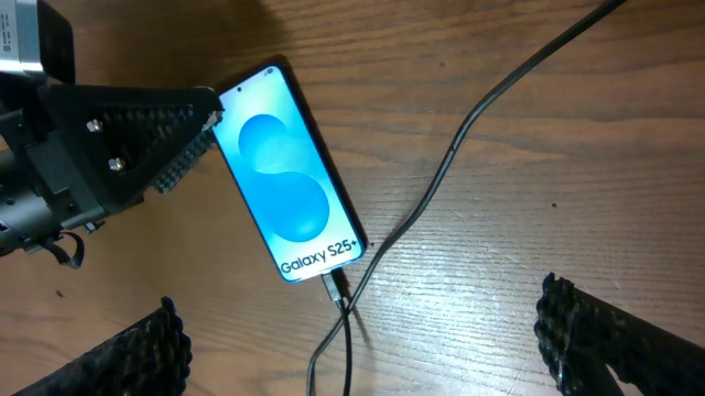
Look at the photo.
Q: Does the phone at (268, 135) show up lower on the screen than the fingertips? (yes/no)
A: No
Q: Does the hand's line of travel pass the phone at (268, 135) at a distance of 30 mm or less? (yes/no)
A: No
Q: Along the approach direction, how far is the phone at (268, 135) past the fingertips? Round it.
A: 19 cm
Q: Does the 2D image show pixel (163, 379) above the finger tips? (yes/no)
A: No
